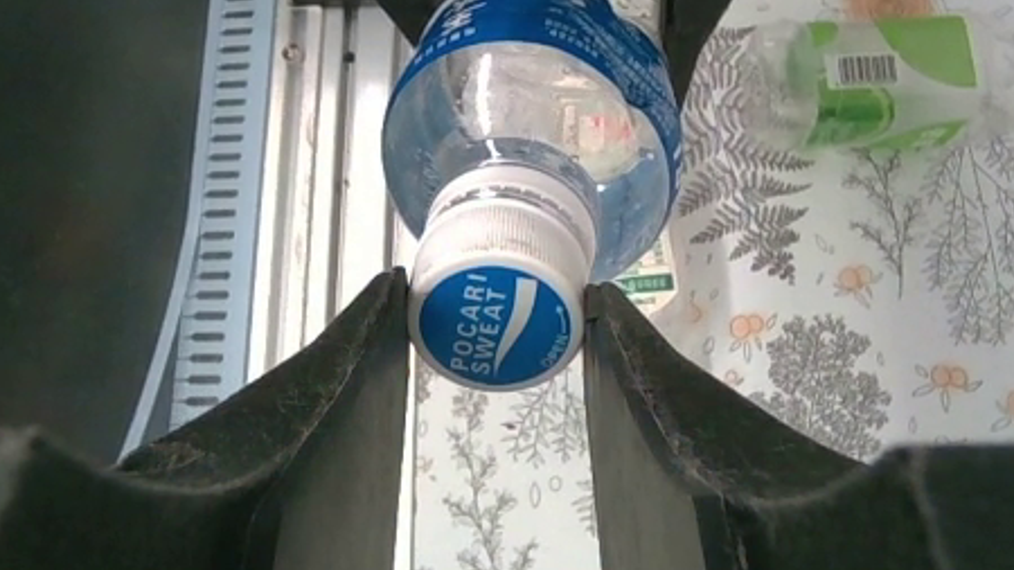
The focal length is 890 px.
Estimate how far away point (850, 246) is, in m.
0.444
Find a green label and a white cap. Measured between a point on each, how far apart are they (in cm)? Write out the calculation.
Green label: pixel (897, 82), depth ≈ 40.6 cm
White cap: pixel (508, 244), depth ≈ 13.7 cm
Gap across the image ≈ 18.8 cm
Depth gap = 40.6 − 13.7 = 26.9 cm
Total distance = √(gap across the image² + depth gap²) = √(18.8² + 26.9²) = 32.8 cm
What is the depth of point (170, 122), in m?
0.503
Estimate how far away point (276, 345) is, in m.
0.465
